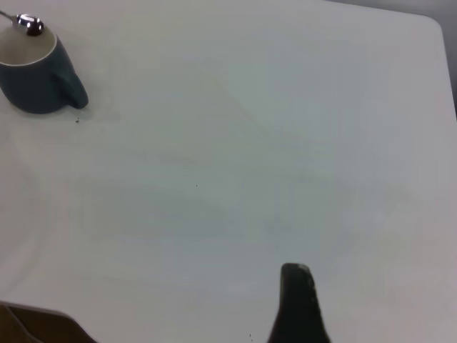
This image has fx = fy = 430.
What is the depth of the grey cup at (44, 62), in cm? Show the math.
True span ≈ 10.1 cm
Edges: (44, 31), (44, 112)
Span in the image = 112 − 31 = 81 px
Depth = focal length × true span ÷ span in the image = 430 × 10.1 ÷ 81 = 53.6 cm
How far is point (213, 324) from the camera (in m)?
0.453
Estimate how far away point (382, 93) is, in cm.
63.3
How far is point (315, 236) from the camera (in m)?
0.510
